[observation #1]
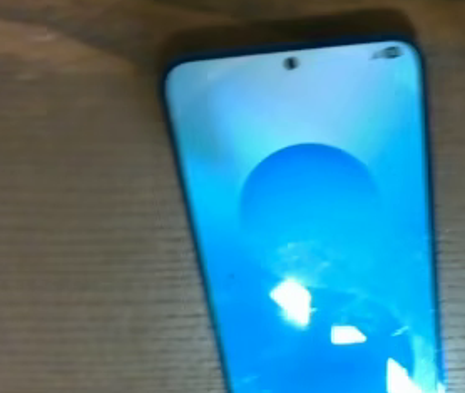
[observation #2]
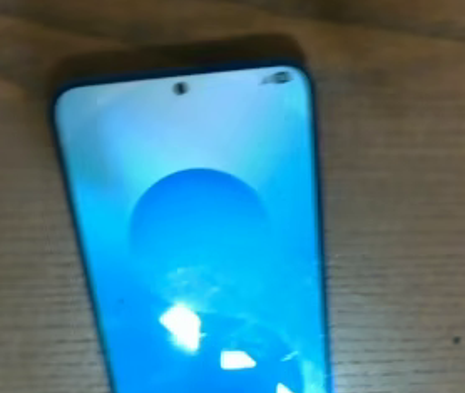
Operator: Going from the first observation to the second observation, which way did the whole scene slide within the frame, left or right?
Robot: left
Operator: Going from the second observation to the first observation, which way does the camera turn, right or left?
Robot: left
